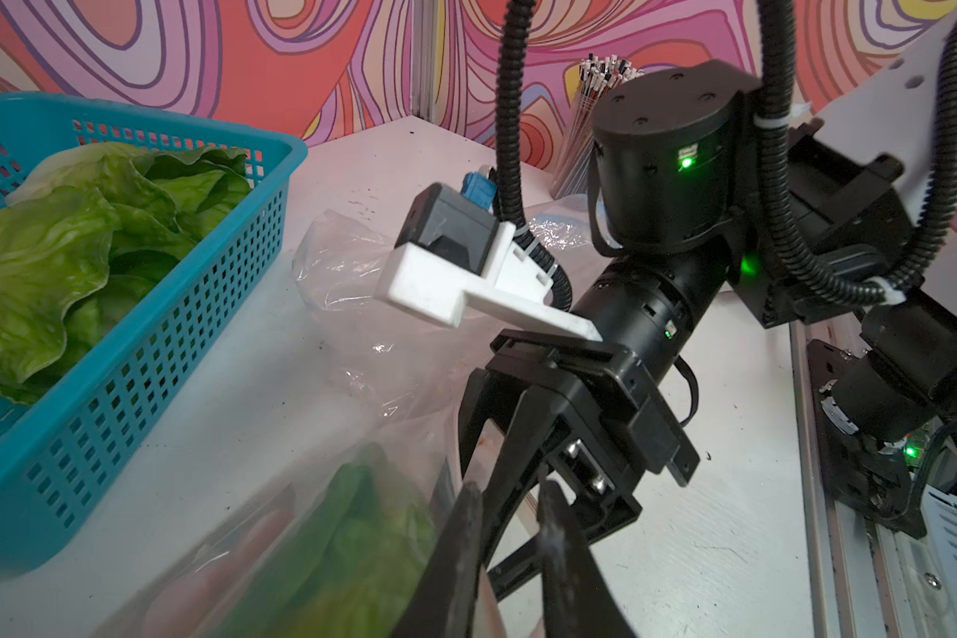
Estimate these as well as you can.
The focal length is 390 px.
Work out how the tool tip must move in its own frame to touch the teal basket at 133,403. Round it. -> 9 inches left, then 3 inches down, then 4 inches forward
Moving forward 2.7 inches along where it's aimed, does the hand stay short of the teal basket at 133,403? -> yes
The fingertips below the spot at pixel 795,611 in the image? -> no
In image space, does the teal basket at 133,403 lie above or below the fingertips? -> above
